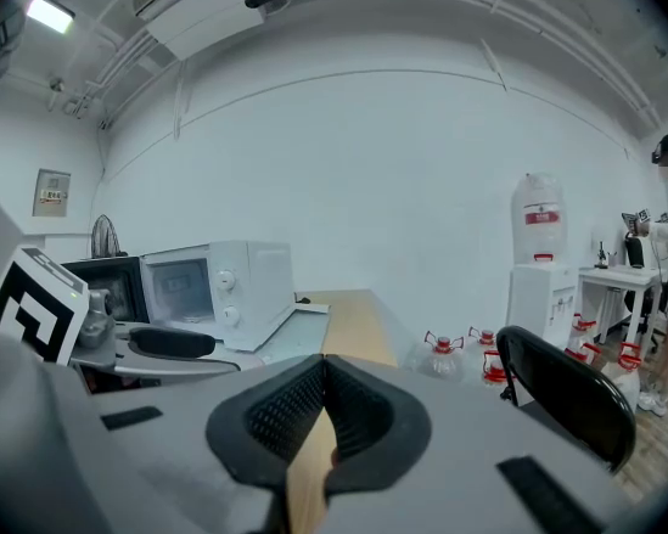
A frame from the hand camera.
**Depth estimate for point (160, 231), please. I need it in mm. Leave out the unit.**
1112

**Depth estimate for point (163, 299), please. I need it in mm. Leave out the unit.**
491

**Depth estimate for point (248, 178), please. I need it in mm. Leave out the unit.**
995

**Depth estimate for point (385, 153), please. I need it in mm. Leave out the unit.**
902

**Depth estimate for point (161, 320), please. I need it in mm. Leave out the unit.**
469

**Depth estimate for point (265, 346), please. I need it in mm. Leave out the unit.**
415

